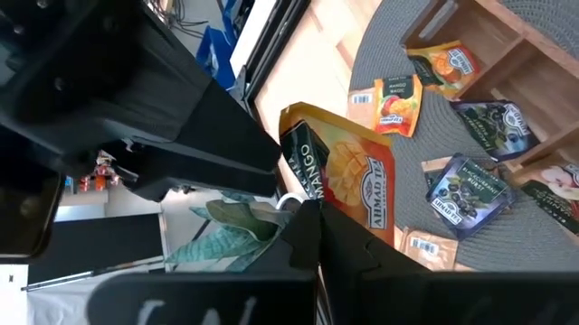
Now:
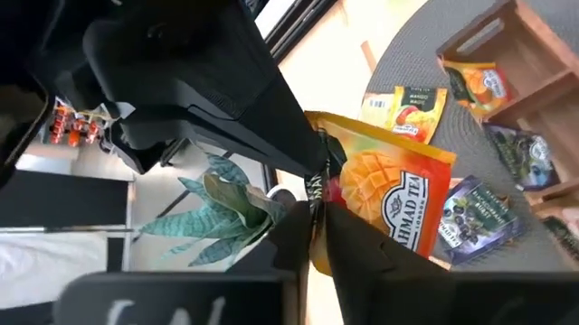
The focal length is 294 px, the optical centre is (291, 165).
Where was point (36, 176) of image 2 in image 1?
[75, 225]
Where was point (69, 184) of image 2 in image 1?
[105, 226]
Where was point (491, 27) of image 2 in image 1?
[446, 8]
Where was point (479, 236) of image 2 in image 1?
[478, 210]
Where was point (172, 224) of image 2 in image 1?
[193, 250]
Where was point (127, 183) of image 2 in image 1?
[157, 216]
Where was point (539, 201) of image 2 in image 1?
[519, 167]
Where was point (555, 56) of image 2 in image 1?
[507, 25]
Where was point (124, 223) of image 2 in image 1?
[162, 254]
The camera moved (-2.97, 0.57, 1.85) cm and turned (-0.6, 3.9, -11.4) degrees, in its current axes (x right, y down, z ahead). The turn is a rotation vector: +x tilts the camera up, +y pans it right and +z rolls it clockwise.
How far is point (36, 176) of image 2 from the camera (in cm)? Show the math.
Match in image 1: (75, 225)
Lens distortion: small
With the camera's turn undone = (75, 225) rotated by (0.6, -3.9, 11.4) degrees = (35, 177)
Disparity in x = 35 − 36 = -1 px, too small to triangulate
Depth ≈ 378.4 cm
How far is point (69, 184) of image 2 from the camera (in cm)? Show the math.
Match in image 1: (105, 226)
Lens distortion: small
With the camera's turn undone = (105, 226) rotated by (0.6, -3.9, 11.4) degrees = (67, 184)
Disparity in x = 67 − 69 = -2 px, too small to triangulate
Depth ≈ 397.8 cm
